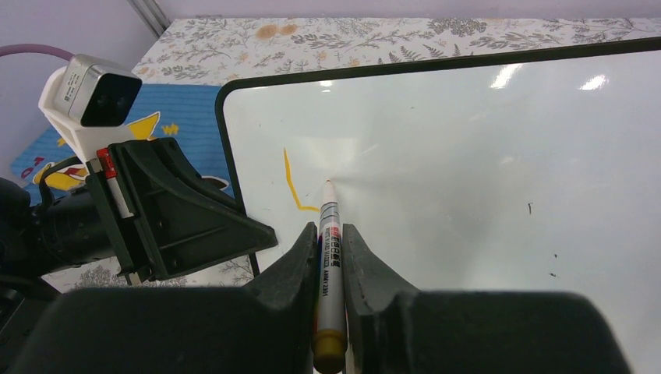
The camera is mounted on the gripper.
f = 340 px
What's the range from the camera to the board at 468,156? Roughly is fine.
approximately 20 centimeters
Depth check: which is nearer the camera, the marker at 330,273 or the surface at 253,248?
the marker at 330,273
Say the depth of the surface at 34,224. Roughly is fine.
approximately 24 centimeters
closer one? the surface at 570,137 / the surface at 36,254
the surface at 570,137
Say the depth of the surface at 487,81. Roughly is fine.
approximately 18 centimeters
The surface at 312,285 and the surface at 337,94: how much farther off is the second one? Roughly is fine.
approximately 10 centimeters
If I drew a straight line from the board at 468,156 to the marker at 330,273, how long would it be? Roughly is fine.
approximately 13 centimeters
